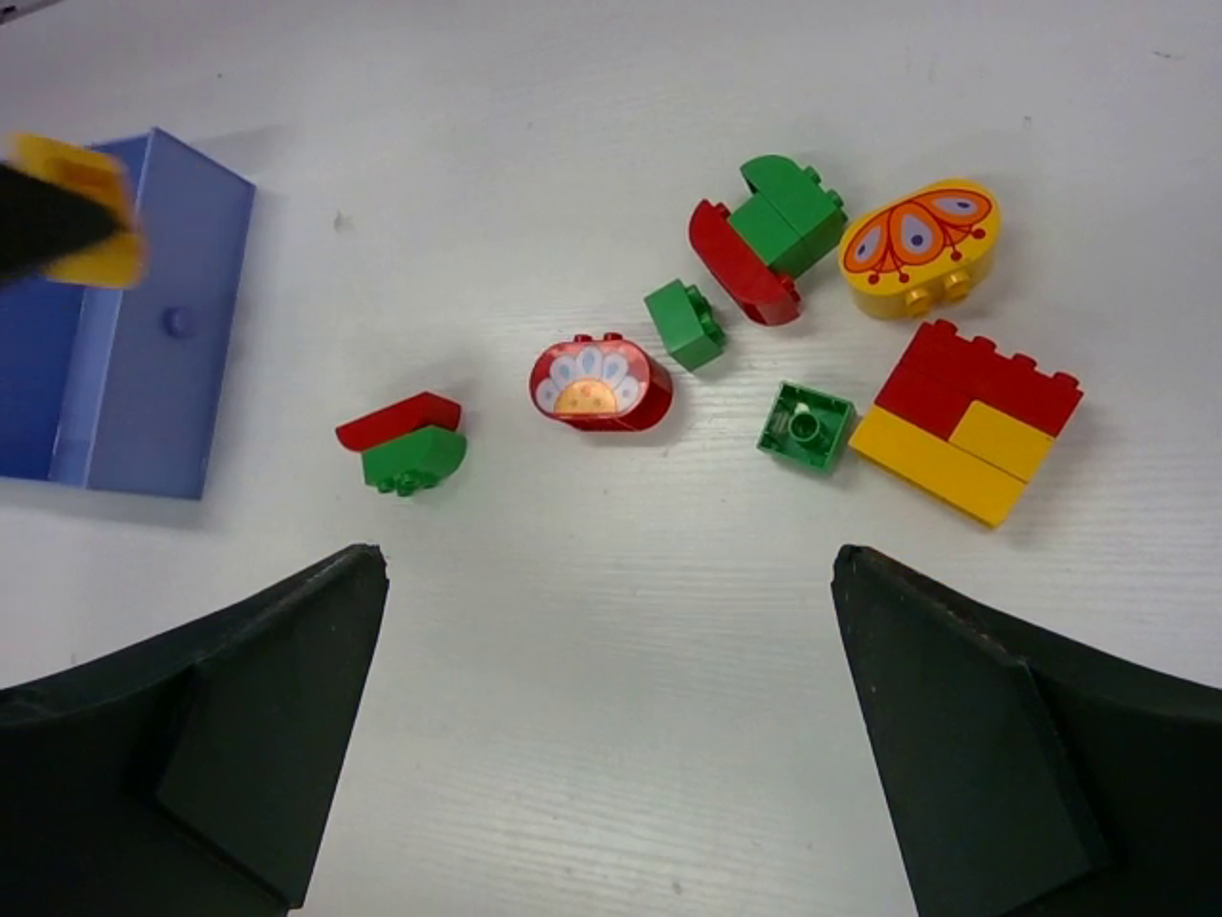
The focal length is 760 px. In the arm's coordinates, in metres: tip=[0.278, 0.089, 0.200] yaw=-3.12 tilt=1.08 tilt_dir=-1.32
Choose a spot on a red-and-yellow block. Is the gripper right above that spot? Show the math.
Red-and-yellow block: at (982, 467)
Spot straight below the gripper: (793, 578)
Error right in the picture ≈ 0.077 m
Error up in the picture ≈ 0.038 m
Picture right, in the arm's axes = (cos(yaw), sin(yaw)) = (cos(-3.12), sin(-3.12)) = (-1.000, -0.022)
Picture up, in the arm's axes = (-sin(yaw), cos(yaw)) = (0.022, -1.000)
Move = error right × picture right + error up × picture up = 0.077 × (-1.000, -0.022) + 0.038 × (0.022, -1.000) = (-0.076, -0.040) m
Goal = tip + move = (0.278, 0.089) + (-0.076, -0.040) = (0.202, 0.049) m
Distance to move = √((-0.076)² + (-0.040)²) = 0.086 m
Lined up (within 0.02 m)? 0.086 ≥ 0.02, so no
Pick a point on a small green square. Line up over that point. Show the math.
Small green square: at (808, 425)
Spot straight below the gripper: (793, 578)
Error right in the picture ≈ 0.011 m
Error up in the picture ≈ 0.065 m
Picture right, in the arm's axes = (cos(yaw), sin(yaw)) = (cos(-3.12), sin(-3.12)) = (-1.000, -0.022)
Picture up, in the arm's axes = (-sin(yaw), cos(yaw)) = (0.022, -1.000)
Move = error right × picture right + error up × picture up = 0.011 × (-1.000, -0.022) + 0.065 × (0.022, -1.000) = (-0.010, -0.065) m
Goal = tip + move = (0.278, 0.089) + (-0.010, -0.065) = (0.268, 0.024) m
Distance to move = √((-0.010)² + (-0.065)²) = 0.066 m
Lined up to begin with (within 0.02 m)? 0.066 ≥ 0.02, so no
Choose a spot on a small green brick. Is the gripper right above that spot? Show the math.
Small green brick: at (413, 463)
Spot straight below the gripper: (793, 578)
Error right in the picture ≈ -0.184 m
Error up in the picture ≈ 0.060 m
Picture right, in the arm's axes = (cos(yaw), sin(yaw)) = (cos(-3.12), sin(-3.12)) = (-1.000, -0.022)
Picture up, in the arm's axes = (-sin(yaw), cos(yaw)) = (0.022, -1.000)
Move = error right × picture right + error up × picture up = -0.184 × (-1.000, -0.022) + 0.060 × (0.022, -1.000) = (0.185, -0.056) m
Goal = tip + move = (0.278, 0.089) + (0.185, -0.056) = (0.463, 0.033) m
Distance to move = √(0.185² + (-0.056)²) = 0.193 m
Lined up (within 0.02 m)? 0.193 ≥ 0.02, so no
